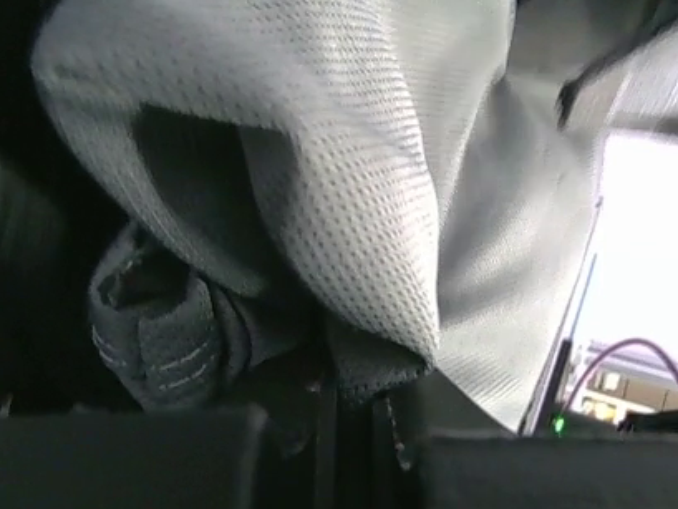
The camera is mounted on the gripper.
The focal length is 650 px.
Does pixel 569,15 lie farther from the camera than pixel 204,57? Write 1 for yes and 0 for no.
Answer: 1
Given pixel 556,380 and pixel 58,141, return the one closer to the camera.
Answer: pixel 58,141
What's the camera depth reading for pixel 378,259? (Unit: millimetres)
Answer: 85 mm
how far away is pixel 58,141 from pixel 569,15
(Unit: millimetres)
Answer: 169 mm
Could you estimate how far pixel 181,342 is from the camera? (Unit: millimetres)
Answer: 95 mm
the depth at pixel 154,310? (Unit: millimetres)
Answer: 93 mm
